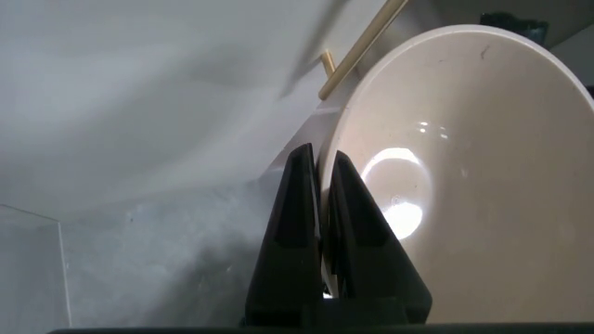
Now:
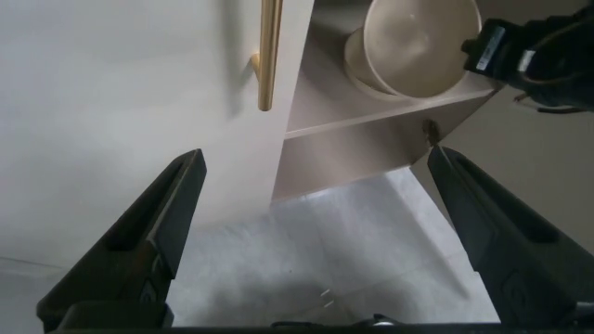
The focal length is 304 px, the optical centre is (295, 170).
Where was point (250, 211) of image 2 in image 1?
[243, 176]
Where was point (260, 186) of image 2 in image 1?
[264, 155]
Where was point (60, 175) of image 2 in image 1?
[117, 136]
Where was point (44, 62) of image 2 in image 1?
[175, 47]
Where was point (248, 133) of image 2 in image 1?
[283, 111]
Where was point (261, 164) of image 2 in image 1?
[277, 137]
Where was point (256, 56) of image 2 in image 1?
[326, 54]
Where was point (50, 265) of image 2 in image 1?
[47, 217]
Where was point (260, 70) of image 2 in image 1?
[330, 67]
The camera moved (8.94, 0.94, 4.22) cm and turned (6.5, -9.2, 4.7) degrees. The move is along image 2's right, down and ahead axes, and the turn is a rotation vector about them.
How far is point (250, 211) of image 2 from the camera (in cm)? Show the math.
Same point in image 1: (243, 176)
Lens distortion: small
Corrected for the turn = (243, 176) rotated by (-6.5, 9.2, -4.7) degrees = (294, 213)
Shift in x = 294 - 250 = 44 px
Pixels from centre = 294 - 295 = -1 px
Depth = (focal length * move right - pixels from centre * move ahead) / shift = (304 * 8.94 - (-1) * 4.22) / 44 = (2717.76 - (-4.22)) / 44 = 2721.98 / 44 = 61.9 cm
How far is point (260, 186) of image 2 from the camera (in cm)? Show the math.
Same point in image 1: (264, 155)
Lens distortion: small
Corrected for the turn = (264, 155) rotated by (-6.5, 9.2, -4.7) degrees = (313, 190)
Shift in x = 313 - 260 = 53 px
Pixels from centre = 313 - 295 = 18 px
Depth = (focal length * move right - pixels from centre * move ahead) / shift = (304 * 8.94 - 18 * 4.22) / 53 = (2717.76 - 75.96) / 53 = 2641.8 / 53 = 49.8 cm
